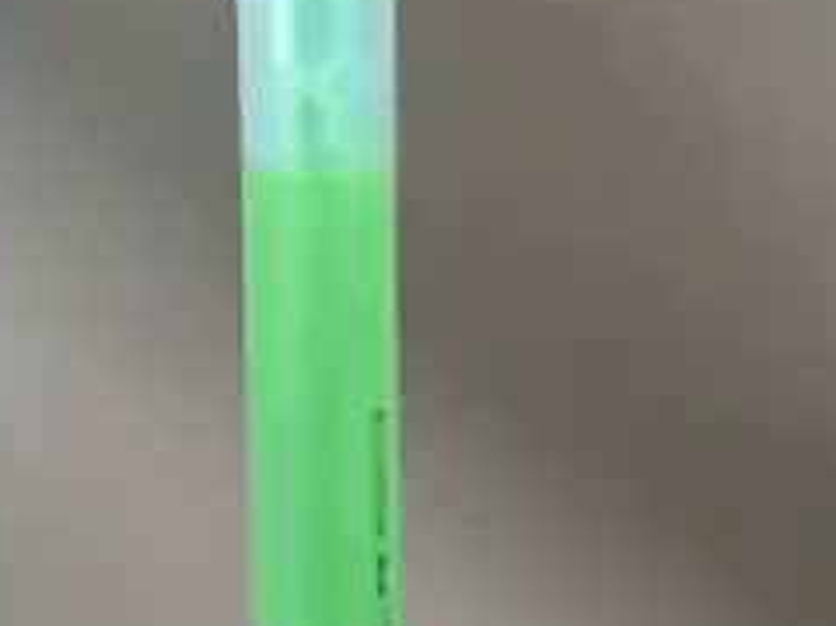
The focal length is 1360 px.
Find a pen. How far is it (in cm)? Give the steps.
Location: (323, 347)
Opposite edges: (247, 406), (397, 405)
Span in the image = sqrt((397 - 247)^2 + (406 - 405)^2) = 150 px
Physical span ≈ 1.5 cm
Distance from the camera = focal length * physical span / span in the image = 1360 * 1.5 / 150 = 13.6 cm
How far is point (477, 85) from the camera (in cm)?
50.7
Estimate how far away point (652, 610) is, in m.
0.50
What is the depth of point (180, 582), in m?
0.53
